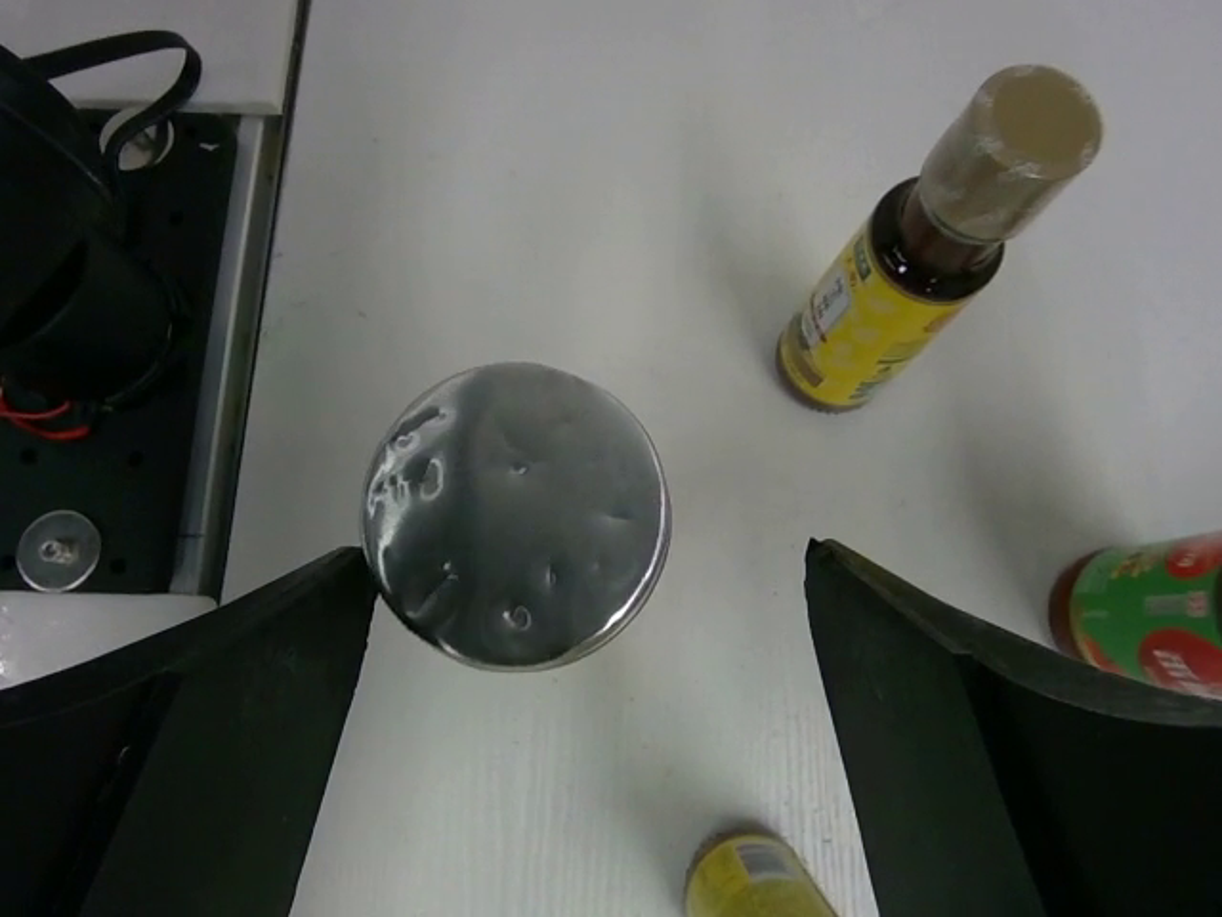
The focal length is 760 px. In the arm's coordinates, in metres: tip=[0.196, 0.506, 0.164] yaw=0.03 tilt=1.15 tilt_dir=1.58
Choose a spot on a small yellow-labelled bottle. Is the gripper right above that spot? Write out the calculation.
Small yellow-labelled bottle: pixel (927, 249)
Spot straight below the gripper: (588, 561)
Gap right in the image ≈ 0.084 m
Gap up in the image ≈ 0.081 m
Image right, in the arm's axes = (cos(yaw), sin(yaw)) = (cos(0.03), sin(0.03)) = (1.000, 0.030)
Image up, in the arm's axes = (-sin(yaw), cos(yaw)) = (-0.030, 1.000)
Move = gap right × image right + gap up × image up = 0.084 × (1.000, 0.030) + 0.081 × (-0.030, 1.000) = (0.082, 0.084) m
Goal = tip + move = (0.196, 0.506) + (0.082, 0.084) = (0.278, 0.590) m
Distance to move = √(0.082² + 0.084²) = 0.117 m
Lined up (within 0.02 m)? 0.117 ≥ 0.02, so no
